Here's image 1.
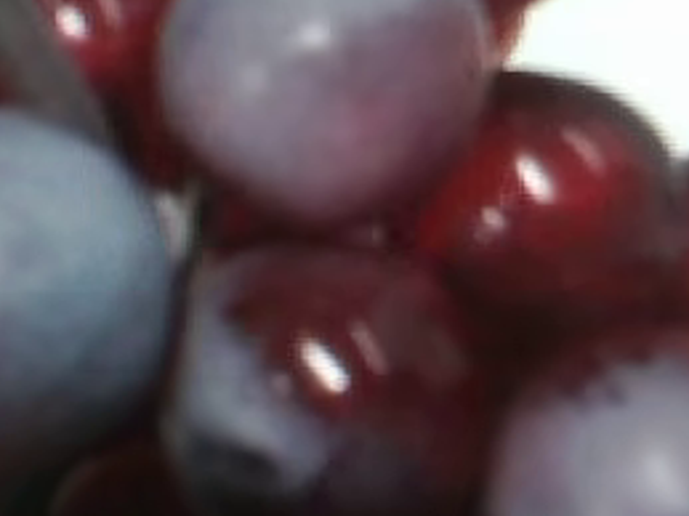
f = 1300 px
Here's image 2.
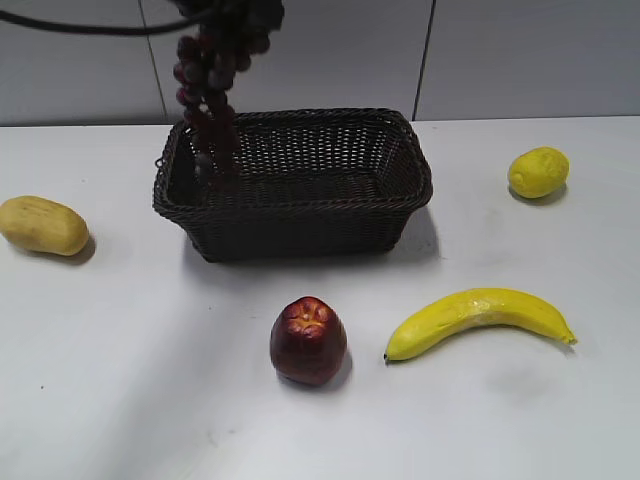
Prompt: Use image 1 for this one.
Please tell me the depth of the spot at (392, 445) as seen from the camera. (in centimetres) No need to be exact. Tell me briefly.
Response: The range from the camera to the spot at (392, 445) is 7 cm.

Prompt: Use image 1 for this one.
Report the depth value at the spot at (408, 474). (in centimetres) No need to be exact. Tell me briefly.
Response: The spot at (408, 474) sits 8 cm from the camera.

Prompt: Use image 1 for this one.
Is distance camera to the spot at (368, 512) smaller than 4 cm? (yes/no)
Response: no

